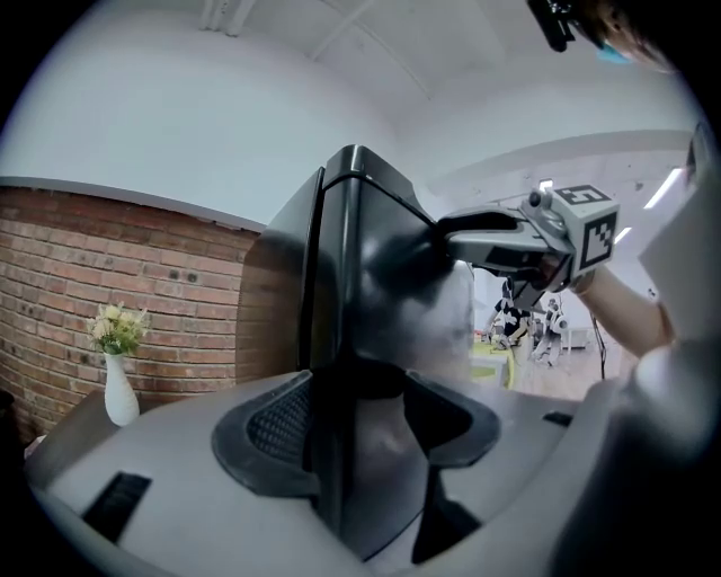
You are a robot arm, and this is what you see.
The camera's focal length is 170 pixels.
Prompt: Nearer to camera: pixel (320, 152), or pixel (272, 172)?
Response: Pixel (272, 172)

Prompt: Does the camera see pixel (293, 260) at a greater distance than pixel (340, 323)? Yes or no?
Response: Yes

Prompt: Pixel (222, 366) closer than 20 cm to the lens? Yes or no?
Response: No

